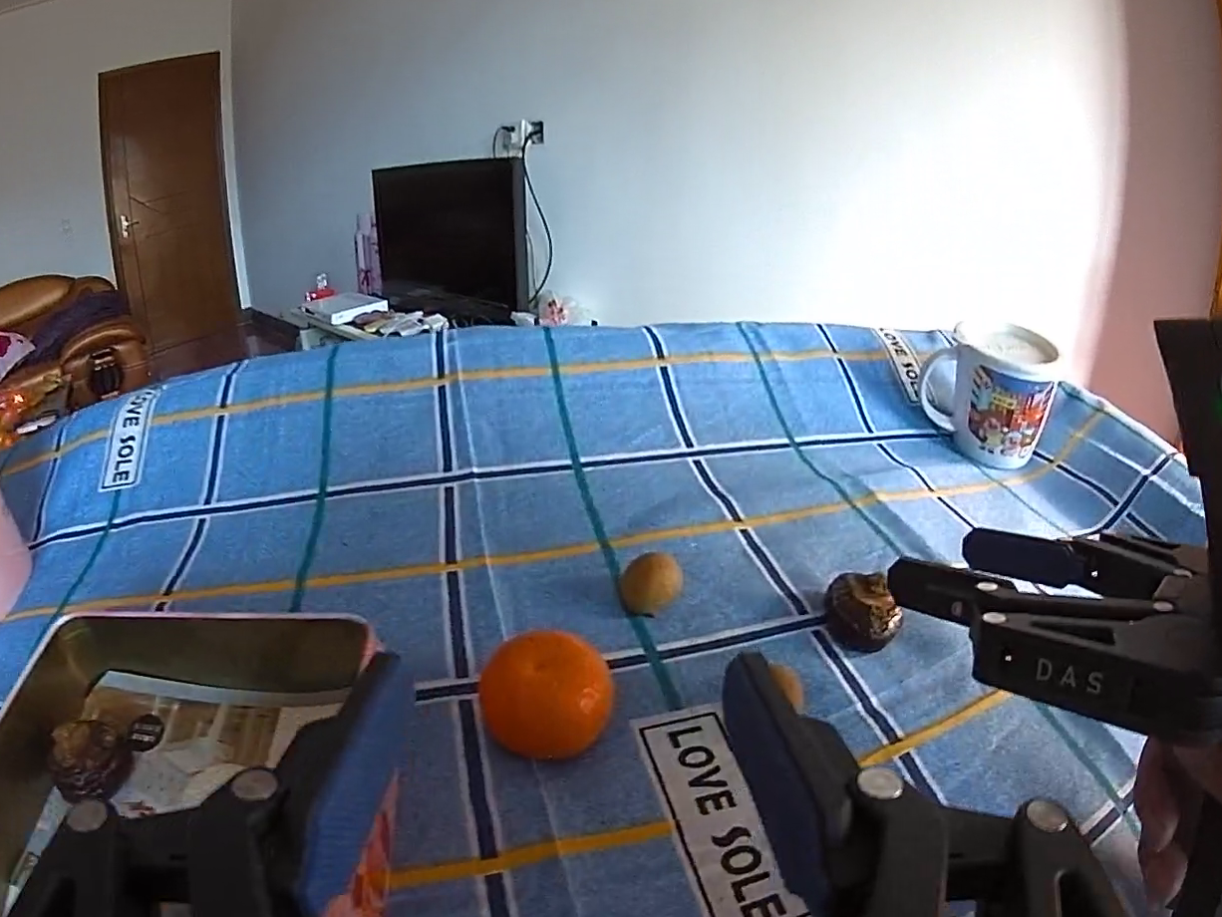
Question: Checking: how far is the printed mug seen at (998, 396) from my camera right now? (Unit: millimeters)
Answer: 359mm

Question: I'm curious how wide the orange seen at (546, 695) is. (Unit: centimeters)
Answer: 4.6cm

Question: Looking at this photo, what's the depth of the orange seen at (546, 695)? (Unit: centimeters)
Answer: 19.0cm

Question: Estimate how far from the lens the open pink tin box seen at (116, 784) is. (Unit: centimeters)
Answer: 16.3cm

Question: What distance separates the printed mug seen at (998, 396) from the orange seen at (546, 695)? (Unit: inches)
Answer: 15.4in

